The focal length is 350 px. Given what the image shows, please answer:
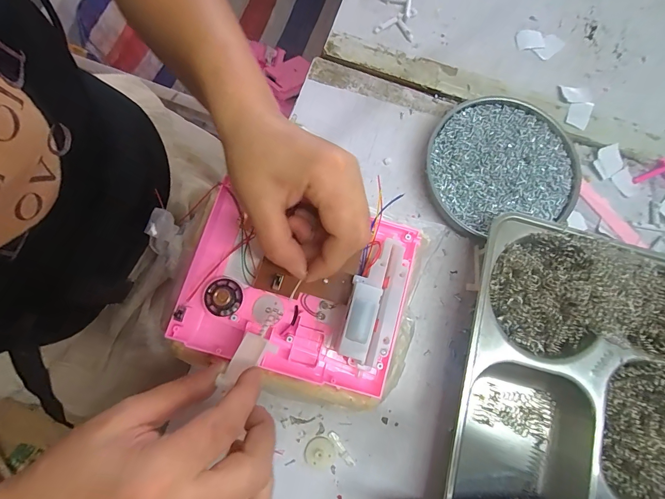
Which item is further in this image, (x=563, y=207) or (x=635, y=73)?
(x=635, y=73)

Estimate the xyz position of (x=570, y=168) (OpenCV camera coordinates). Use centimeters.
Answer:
(21.6, -7.3, 31.8)

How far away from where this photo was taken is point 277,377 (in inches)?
10.09

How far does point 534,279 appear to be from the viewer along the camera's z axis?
279 mm

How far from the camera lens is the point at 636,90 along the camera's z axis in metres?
0.35

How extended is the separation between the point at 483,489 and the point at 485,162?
27.5 cm

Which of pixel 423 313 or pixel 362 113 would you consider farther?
pixel 362 113

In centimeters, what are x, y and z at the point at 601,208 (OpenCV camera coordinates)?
(25.6, -3.9, 33.5)

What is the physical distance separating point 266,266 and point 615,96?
0.38 metres

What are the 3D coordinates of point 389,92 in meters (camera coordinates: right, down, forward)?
(0.057, -0.157, 0.351)

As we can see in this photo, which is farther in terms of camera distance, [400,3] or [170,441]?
[400,3]

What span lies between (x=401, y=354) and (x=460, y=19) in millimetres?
344

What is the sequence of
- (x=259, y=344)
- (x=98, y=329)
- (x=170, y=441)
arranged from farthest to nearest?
(x=98, y=329) > (x=259, y=344) > (x=170, y=441)

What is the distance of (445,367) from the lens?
300 mm

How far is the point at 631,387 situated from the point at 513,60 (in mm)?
313

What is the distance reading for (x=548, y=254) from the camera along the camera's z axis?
28.2cm

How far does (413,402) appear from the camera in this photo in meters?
0.29

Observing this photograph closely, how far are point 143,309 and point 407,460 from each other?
0.919 ft

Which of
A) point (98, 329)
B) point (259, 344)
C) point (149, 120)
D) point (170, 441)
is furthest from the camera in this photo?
point (149, 120)

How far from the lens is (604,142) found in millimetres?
342

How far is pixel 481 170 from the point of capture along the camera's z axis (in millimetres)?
324

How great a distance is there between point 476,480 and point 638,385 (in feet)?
0.48

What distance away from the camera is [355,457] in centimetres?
28.4
